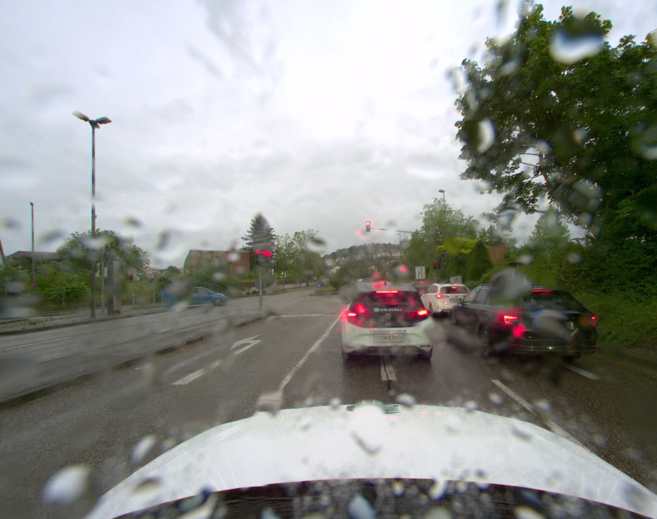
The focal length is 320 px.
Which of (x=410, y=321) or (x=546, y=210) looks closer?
(x=410, y=321)

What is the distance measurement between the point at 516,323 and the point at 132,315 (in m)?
19.5

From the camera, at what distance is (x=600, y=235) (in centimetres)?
961

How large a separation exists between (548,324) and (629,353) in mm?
2518

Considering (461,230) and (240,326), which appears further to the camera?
(461,230)

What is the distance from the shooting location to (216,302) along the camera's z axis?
2588 centimetres

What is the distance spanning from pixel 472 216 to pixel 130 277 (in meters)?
49.3

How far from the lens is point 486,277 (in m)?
20.4

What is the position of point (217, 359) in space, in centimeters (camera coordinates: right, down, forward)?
(-224, 205, 684)

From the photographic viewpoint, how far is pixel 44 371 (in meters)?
5.86

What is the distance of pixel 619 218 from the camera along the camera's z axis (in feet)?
26.2

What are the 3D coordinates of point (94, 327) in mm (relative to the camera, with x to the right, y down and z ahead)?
(-9374, 2784, 14232)

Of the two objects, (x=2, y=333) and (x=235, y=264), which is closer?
(x=2, y=333)

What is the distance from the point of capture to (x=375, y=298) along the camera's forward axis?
585 cm

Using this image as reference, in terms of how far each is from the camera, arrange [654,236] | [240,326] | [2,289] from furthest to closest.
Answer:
[2,289]
[240,326]
[654,236]

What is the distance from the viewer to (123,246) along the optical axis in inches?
3058

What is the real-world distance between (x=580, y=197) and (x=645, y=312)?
5273mm

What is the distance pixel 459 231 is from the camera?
50575mm

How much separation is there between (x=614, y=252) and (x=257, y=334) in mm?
10776

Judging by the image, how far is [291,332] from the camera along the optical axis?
10.0 m

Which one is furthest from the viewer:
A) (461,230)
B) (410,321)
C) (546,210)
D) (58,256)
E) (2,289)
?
(58,256)

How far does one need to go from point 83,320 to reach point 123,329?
16.3ft

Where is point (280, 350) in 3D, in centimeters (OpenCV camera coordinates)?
(-105, 207, 744)
